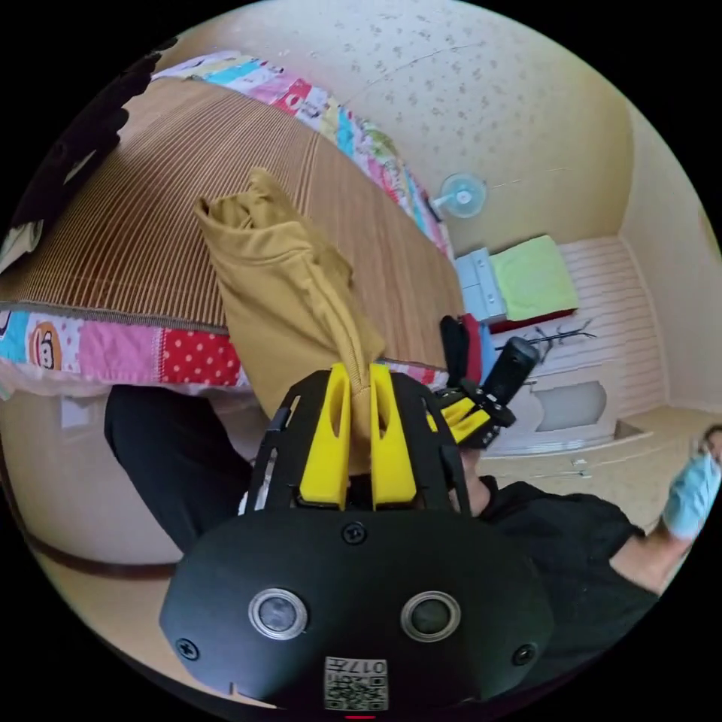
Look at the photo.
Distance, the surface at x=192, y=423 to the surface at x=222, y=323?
~14.6 cm
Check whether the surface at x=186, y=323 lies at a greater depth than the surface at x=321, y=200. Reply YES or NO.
NO
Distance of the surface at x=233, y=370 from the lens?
~25.4 cm
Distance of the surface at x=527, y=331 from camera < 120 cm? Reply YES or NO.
NO
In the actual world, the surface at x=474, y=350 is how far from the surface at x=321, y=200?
~74.3 cm
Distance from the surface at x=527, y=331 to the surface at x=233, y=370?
~264.7 cm
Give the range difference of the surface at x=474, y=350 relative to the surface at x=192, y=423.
~55.1 cm
